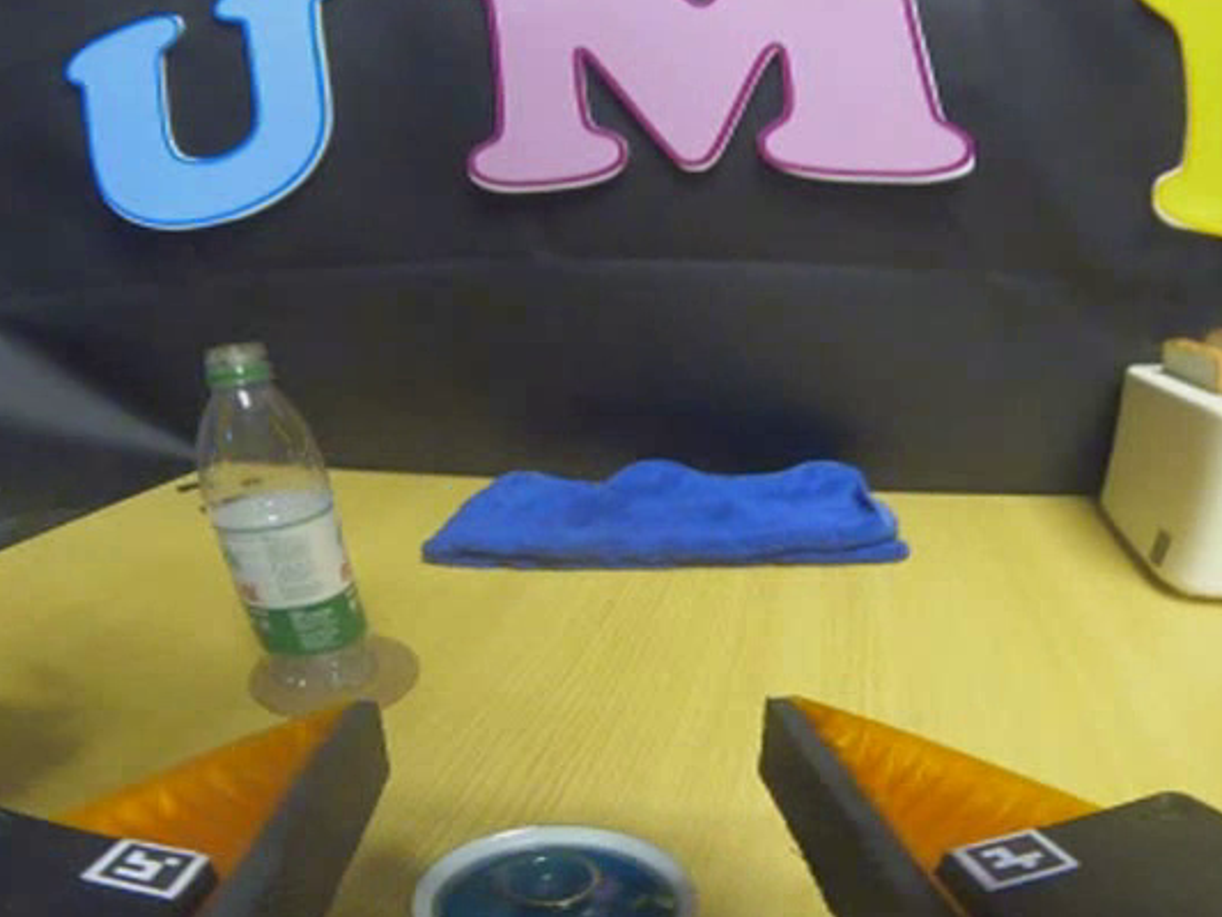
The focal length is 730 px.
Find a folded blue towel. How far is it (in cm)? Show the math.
Pixel: (669, 513)
Opposite edges: (453, 514), (892, 514)
Span in pixels = 892 - 453 = 439 px
Physical span: about 32.2 cm
Distance from the camera = focal length * physical span / span in pixels = 730 * 32.2 / 439 = 53.5 cm
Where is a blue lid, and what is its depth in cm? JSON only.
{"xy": [554, 885], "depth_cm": 19.7}
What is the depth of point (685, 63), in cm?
45.2
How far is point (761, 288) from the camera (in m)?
0.52
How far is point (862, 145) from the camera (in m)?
0.45
